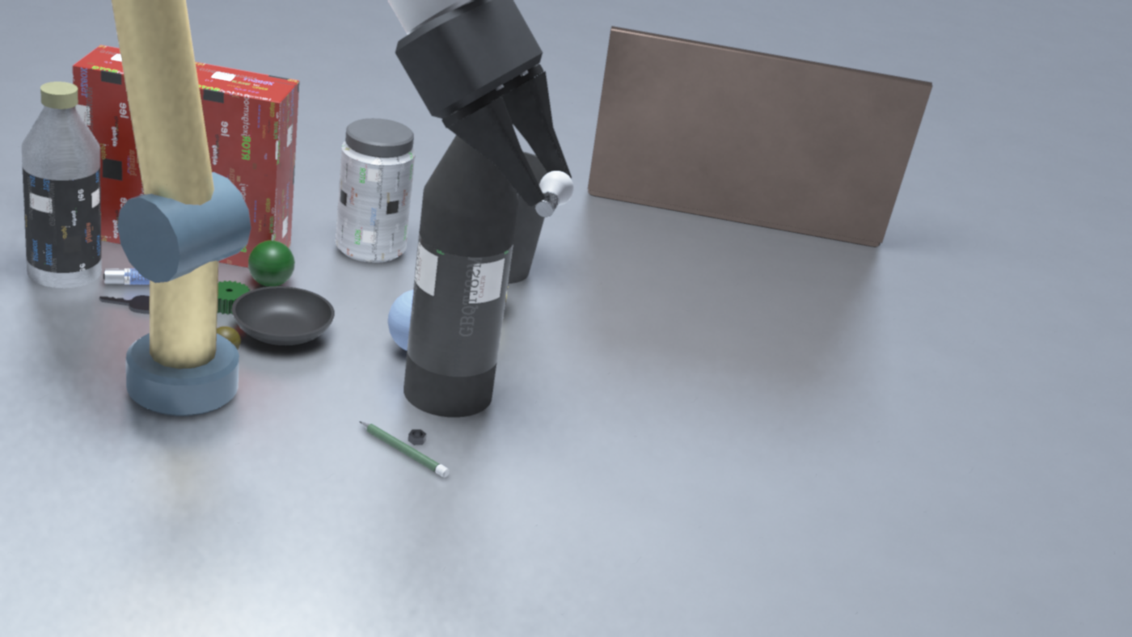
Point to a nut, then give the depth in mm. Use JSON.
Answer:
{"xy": [417, 436], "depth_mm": 1166}

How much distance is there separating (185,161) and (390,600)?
35.8 cm

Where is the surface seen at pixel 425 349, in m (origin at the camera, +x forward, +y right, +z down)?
(1.185, -0.114, 0.025)

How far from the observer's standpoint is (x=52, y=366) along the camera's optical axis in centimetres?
119.3

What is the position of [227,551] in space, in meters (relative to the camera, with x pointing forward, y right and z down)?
(1.022, -0.237, 0.163)

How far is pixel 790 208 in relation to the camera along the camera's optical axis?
1610 mm

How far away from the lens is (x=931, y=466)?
4.090 ft

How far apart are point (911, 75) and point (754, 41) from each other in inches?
9.52

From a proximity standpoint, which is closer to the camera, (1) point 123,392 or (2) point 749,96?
(1) point 123,392

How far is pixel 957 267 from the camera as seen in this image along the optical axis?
161.3cm

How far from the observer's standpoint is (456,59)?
0.846m

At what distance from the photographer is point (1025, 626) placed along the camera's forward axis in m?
1.073

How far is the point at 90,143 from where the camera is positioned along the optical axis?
4.152 feet

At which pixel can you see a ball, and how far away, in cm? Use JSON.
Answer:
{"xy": [271, 263], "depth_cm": 133.3}

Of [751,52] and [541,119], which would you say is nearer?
[541,119]

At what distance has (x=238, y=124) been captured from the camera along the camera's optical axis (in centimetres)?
131.6

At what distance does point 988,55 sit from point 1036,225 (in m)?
0.684

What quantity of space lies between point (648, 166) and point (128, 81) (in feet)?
2.227

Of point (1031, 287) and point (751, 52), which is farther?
point (1031, 287)
